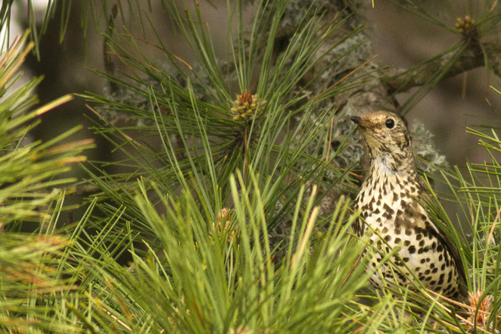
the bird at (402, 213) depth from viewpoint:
0.762 meters
